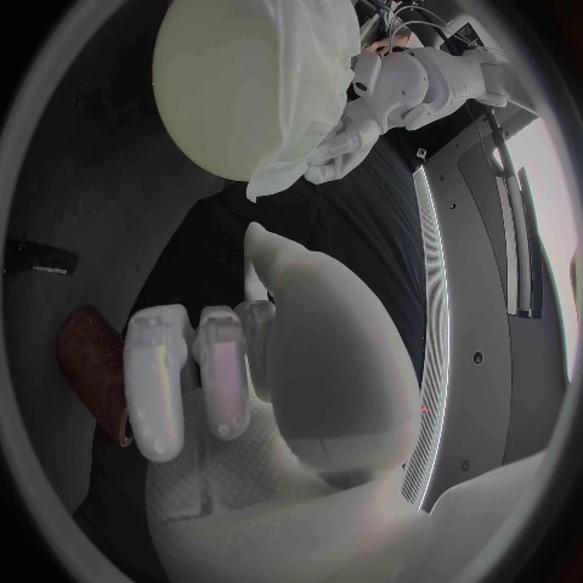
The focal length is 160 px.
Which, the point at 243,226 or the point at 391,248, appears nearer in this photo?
the point at 243,226

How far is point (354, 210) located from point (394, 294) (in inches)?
20.46

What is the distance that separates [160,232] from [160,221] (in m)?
0.018

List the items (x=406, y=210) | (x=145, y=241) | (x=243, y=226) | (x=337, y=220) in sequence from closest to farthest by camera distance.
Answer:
(x=145, y=241) → (x=243, y=226) → (x=337, y=220) → (x=406, y=210)

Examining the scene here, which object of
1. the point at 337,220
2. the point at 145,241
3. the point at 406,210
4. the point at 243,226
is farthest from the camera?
the point at 406,210

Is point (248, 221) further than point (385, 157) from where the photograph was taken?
No

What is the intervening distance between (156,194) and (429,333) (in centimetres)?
170.2

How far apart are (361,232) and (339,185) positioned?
27.0 cm

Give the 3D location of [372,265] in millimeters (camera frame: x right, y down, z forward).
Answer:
(514, -124, 902)

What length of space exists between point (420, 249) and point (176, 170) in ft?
6.256

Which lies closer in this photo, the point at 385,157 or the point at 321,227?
the point at 321,227

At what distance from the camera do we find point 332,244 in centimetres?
78.9

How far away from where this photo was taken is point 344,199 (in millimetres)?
891

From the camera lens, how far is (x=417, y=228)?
1.370 meters

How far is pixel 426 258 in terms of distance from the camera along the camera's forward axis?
1290 mm

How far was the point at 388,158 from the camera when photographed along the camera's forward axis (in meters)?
1.404

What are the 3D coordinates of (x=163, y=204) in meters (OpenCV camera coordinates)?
(-0.178, -0.100, 0.183)

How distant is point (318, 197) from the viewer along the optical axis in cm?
80.3

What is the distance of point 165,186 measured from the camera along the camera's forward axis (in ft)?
0.557

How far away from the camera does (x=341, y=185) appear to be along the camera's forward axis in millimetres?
907

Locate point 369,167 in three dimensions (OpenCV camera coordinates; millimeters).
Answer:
(710, -852, 1142)

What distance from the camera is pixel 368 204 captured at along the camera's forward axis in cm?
100.1

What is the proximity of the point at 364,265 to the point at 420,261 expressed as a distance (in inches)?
36.92
